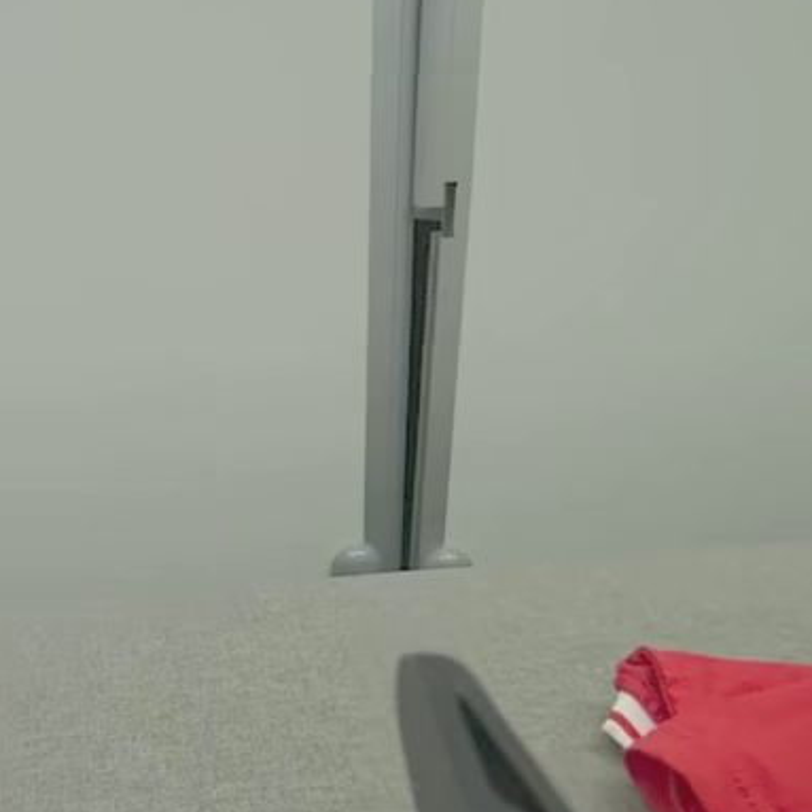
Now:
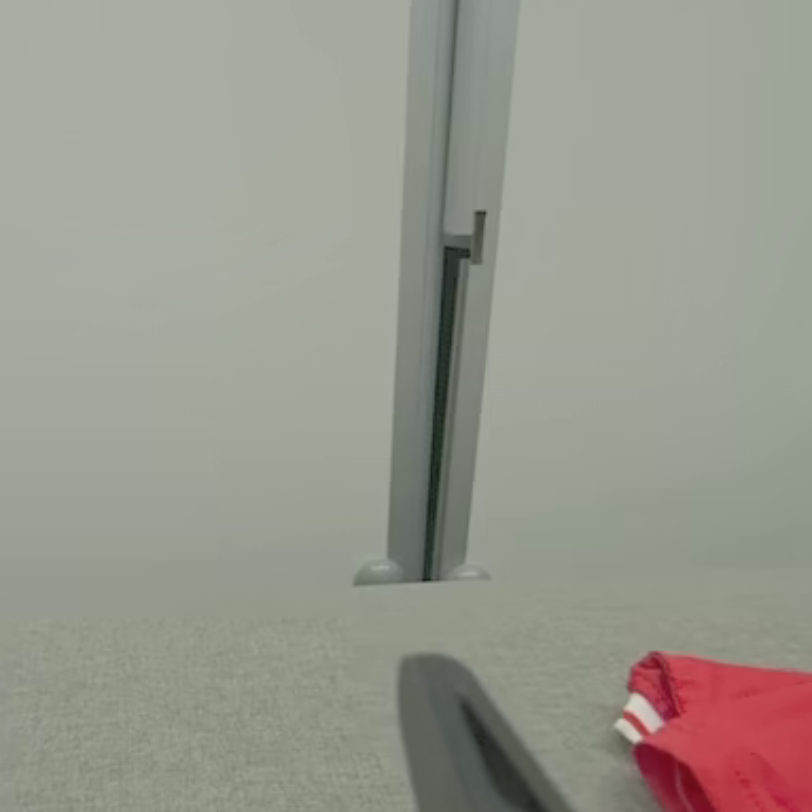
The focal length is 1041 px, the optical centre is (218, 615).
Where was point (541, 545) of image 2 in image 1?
[521, 526]
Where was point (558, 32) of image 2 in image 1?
out of view
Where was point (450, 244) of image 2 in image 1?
[420, 217]
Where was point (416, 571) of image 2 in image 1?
[394, 558]
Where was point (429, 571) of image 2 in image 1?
[407, 558]
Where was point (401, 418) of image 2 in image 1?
[375, 399]
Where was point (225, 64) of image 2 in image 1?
[182, 35]
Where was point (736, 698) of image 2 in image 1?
[730, 696]
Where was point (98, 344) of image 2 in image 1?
[59, 330]
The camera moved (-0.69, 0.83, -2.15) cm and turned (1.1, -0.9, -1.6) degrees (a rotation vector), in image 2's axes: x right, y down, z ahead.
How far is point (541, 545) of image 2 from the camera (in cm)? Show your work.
Same point in image 1: (521, 526)
Lens distortion: small
With the camera's turn undone = (521, 526) rotated by (-1.1, 0.9, 1.6) degrees = (540, 554)
Disparity in y = 554 - 545 = 9 px, too small to triangulate
Estimated depth ~ 83.3 cm
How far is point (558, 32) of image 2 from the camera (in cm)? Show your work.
Same point in image 1: out of view, so can't triangulate
Estimated depth ~ 67.0 cm
